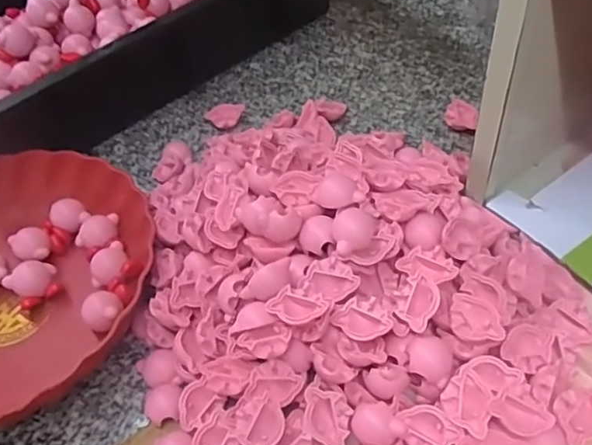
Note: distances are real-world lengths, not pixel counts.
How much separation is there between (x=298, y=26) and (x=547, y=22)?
0.348 m

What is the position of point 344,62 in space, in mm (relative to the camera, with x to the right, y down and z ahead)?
(50, -165, 614)

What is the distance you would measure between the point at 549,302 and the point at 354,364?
0.139 m

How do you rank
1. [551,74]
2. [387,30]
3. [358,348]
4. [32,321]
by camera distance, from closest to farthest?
[358,348], [551,74], [32,321], [387,30]

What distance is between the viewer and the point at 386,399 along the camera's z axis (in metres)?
0.354

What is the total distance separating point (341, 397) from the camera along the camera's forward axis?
35.5cm

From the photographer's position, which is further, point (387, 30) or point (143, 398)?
point (387, 30)

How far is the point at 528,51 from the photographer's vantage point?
0.361 m

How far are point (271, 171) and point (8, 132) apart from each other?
23.2 cm

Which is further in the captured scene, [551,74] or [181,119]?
[181,119]

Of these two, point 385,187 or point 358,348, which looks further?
point 385,187

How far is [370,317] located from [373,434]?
0.069 m

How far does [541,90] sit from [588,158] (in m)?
0.093

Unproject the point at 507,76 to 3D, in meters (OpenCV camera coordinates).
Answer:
(0.132, -0.091, 0.372)

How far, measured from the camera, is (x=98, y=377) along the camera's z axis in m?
0.410

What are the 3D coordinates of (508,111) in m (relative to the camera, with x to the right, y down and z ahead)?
(0.141, -0.074, 0.395)

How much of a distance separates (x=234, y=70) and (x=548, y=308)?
39.5cm

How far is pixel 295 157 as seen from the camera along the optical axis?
440mm

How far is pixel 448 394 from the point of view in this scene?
34.2 cm

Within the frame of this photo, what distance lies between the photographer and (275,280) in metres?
0.370

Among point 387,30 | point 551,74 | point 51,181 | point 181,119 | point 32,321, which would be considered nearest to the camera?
point 551,74

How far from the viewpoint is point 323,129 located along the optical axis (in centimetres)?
53.4

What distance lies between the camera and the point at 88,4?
1.913ft
